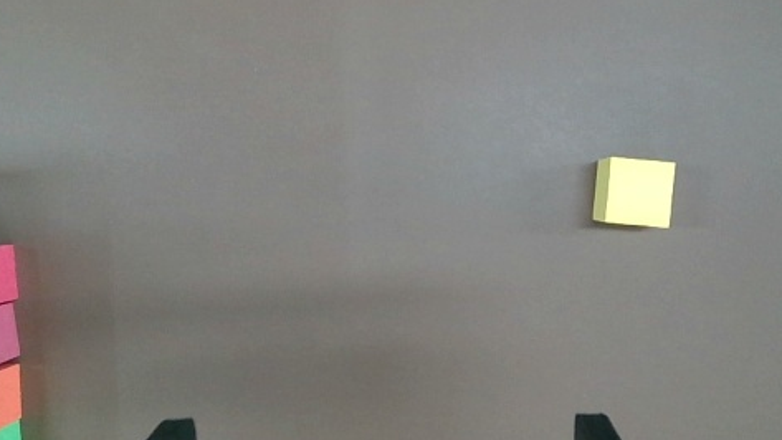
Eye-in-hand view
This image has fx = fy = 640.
Prompt: How far should the jaws open to grab the yellow cube at [635, 187]? Roughly is fine.
Response: 3 inches

Prompt: Give me the range from the camera to the yellow cube at [635, 187]. Roughly is fine.
Response: Estimated at 24 inches.

